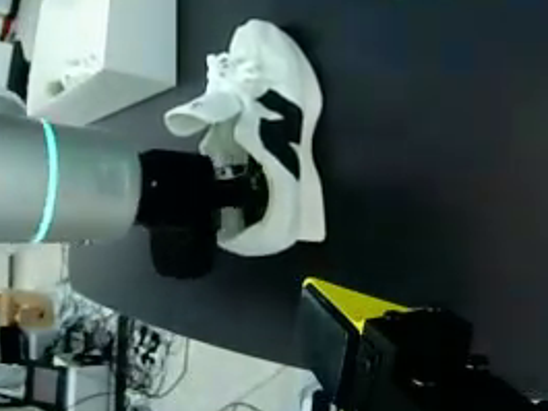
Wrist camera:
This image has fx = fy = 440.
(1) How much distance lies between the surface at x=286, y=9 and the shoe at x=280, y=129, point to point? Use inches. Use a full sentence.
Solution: The 3D distance between the surface at x=286, y=9 and the shoe at x=280, y=129 comes to 7.4in.
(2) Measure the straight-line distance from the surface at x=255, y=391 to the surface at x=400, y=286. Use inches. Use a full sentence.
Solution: The surface at x=255, y=391 and the surface at x=400, y=286 sit about 49.7in from each other.
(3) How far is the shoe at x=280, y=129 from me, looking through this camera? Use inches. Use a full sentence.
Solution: In this image, the depth of the shoe at x=280, y=129 is roughly 18.8in.
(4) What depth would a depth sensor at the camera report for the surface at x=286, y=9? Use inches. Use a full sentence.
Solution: Seen from the camera, the surface at x=286, y=9 lies at a depth of 21.5in.
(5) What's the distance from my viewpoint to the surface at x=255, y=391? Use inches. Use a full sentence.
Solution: The surface at x=255, y=391 appears at a camera distance of 60.2in.
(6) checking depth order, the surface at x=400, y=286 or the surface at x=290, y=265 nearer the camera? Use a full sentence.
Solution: Checking the surface at x=400, y=286 against the surface at x=290, y=265, the one with less depth is the surface at x=400, y=286.
